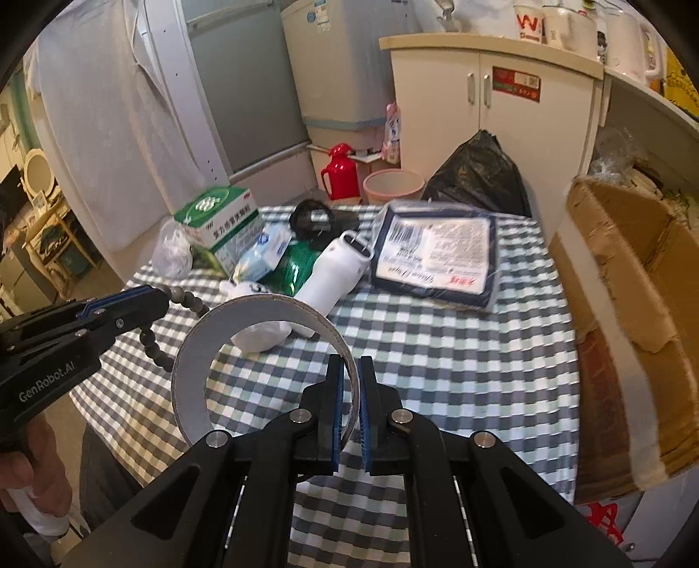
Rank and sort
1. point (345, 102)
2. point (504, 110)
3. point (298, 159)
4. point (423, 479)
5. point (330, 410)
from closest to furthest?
point (423, 479)
point (330, 410)
point (504, 110)
point (345, 102)
point (298, 159)

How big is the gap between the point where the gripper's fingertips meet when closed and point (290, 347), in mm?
111

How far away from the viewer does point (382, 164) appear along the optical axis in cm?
105.5

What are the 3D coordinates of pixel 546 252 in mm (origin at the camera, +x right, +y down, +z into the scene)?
(216, -45, 237)

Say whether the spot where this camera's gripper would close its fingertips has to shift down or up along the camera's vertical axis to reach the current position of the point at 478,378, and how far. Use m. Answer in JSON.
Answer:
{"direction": "down", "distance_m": 0.028}

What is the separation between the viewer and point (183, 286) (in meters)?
0.307

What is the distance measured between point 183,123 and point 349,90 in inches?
28.69

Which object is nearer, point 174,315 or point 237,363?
point 237,363

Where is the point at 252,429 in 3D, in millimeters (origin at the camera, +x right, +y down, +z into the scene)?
(-75, 105, 181)

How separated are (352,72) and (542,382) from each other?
106.8 cm

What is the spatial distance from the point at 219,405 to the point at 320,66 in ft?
3.931

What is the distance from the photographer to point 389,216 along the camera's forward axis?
0.838ft

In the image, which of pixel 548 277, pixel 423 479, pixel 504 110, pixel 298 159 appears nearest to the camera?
pixel 423 479

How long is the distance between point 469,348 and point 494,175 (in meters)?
0.617

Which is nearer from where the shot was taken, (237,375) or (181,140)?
(237,375)

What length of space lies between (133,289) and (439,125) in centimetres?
95.1

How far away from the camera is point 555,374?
15.8cm

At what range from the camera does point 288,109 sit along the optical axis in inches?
44.03

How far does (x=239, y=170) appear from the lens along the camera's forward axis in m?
1.184

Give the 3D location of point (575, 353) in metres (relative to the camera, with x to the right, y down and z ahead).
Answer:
(0.182, 0.048, 0.157)

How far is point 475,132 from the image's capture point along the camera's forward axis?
0.666m

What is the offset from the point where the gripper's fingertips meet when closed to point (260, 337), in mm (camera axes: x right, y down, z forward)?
(-74, 0, 81)

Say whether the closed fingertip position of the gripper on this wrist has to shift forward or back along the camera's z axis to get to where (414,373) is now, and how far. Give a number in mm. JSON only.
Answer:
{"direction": "forward", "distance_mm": 65}

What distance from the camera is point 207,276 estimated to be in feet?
1.010

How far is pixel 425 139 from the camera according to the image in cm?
83.9

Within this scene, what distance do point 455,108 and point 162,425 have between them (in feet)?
3.254
